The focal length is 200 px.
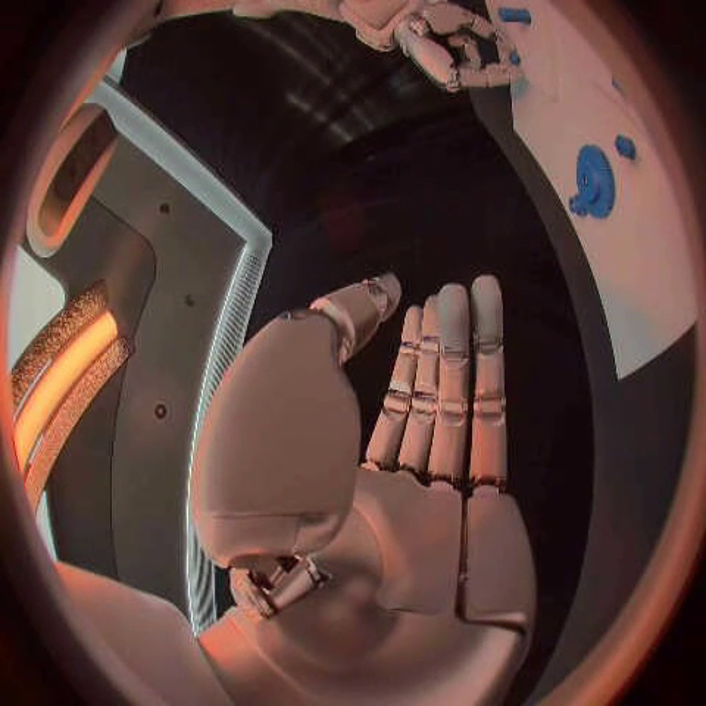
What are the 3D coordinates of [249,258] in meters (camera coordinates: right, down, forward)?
(-0.898, -0.651, 1.490)

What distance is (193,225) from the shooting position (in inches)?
44.80

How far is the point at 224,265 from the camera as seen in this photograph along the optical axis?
137.8cm

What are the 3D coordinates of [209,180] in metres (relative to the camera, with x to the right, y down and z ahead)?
(-1.262, -1.206, 1.208)

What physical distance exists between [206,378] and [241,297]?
1.875ft

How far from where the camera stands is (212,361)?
4.126 feet

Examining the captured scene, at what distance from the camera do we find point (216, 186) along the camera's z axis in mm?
1272

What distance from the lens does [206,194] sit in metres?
1.205

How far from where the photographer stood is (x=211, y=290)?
4.234 ft

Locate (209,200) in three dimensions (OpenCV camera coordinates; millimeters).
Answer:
(-1227, -1034, 1233)

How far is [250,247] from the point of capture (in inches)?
60.00

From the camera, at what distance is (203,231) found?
1.216m

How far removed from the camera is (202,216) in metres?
1.194
